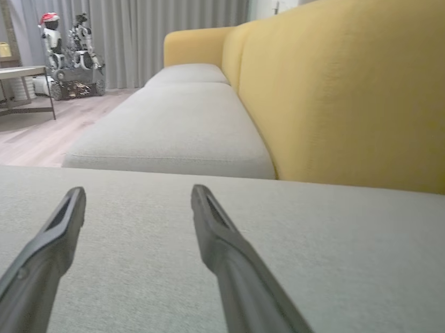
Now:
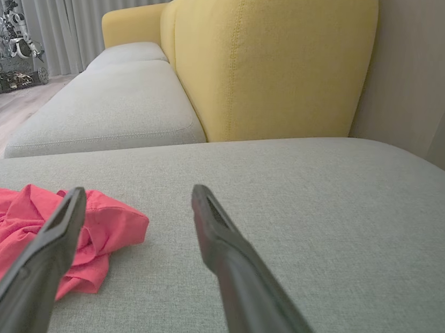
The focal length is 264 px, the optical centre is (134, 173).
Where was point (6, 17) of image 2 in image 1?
[75, 30]
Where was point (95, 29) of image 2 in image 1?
[156, 48]
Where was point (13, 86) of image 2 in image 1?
[72, 95]
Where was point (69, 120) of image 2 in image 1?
[130, 136]
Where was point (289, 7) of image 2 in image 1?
[403, 41]
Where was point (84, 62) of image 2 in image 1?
[141, 79]
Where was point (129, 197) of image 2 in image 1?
hidden
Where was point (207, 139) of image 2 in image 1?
[278, 175]
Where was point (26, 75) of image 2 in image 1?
[85, 85]
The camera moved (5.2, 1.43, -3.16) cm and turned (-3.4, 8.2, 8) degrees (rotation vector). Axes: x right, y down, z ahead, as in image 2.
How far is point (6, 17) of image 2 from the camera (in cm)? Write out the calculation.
Same point in image 1: (75, 30)
Lens distortion: small
With the camera's turn undone = (75, 30) rotated by (3.4, -8.2, -8) degrees = (8, 14)
Disparity in y = 14 − 17 = -3 px, too small to triangulate
Estimated depth ≈ 309.7 cm
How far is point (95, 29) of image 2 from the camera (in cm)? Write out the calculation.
Same point in image 1: (156, 48)
Lens distortion: small
With the camera's turn undone = (156, 48) rotated by (3.4, -8.2, -8) degrees = (99, 29)
Disparity in x = 99 − 95 = 4 px, too small to triangulate
Estimated depth ≈ 348.9 cm
